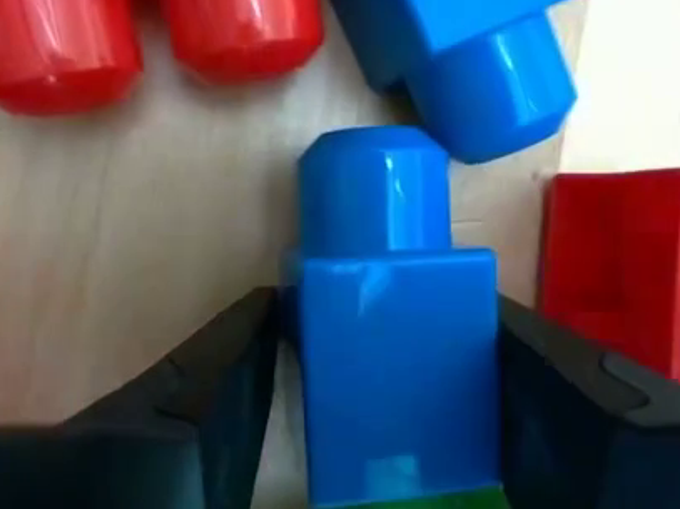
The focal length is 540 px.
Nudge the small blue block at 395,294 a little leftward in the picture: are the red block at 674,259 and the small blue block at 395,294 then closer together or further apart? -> further apart
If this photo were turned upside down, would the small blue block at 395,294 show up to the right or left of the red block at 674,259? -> right
